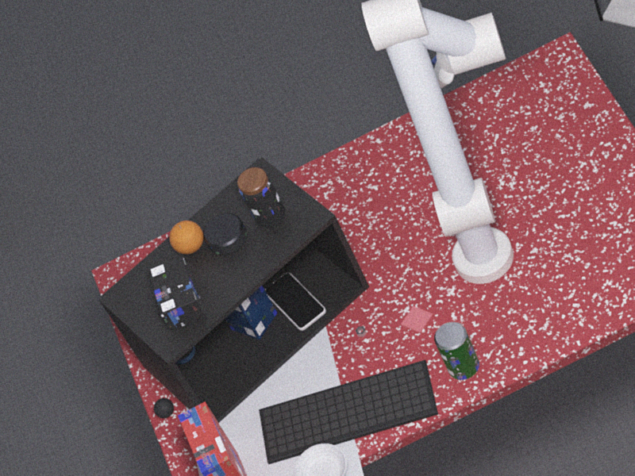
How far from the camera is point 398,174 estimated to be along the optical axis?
14.960 ft

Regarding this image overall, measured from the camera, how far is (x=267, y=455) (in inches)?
166.01

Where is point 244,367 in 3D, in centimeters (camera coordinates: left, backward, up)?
(15.1, -436.1, -27.0)

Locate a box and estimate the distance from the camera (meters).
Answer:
(210, 443), 4.042 meters

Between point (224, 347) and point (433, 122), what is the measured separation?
2.371 ft

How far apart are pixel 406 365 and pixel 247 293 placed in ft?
1.192

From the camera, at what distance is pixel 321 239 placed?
14.392 ft

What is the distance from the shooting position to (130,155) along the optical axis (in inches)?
234.80

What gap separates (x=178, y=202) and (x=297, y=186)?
157.2cm

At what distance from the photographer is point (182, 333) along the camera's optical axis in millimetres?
4141

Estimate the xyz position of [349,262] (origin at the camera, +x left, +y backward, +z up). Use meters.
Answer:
(-0.066, -4.335, -0.052)

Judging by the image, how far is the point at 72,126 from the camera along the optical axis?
19.999ft

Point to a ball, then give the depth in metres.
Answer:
[163,408], 4.330 metres

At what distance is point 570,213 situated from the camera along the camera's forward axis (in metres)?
4.365

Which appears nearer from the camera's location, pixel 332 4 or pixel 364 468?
pixel 364 468

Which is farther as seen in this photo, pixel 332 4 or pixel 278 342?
pixel 332 4

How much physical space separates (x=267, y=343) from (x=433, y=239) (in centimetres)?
41.3

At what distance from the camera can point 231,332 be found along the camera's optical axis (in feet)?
14.514

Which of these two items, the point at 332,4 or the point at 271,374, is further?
the point at 332,4
